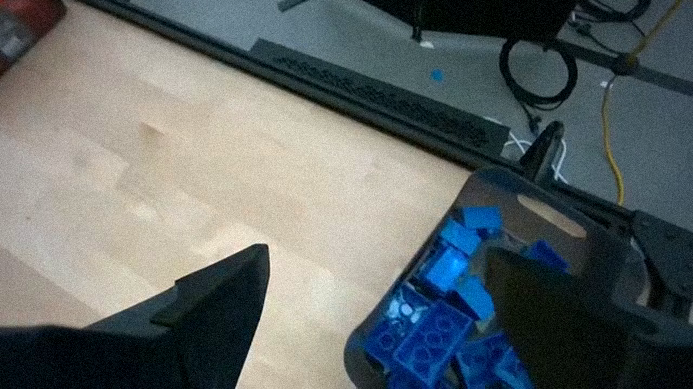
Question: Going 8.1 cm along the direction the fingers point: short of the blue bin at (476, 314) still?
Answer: Yes.

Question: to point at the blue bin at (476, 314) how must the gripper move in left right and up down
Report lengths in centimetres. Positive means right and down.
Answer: 9.1, 12.8

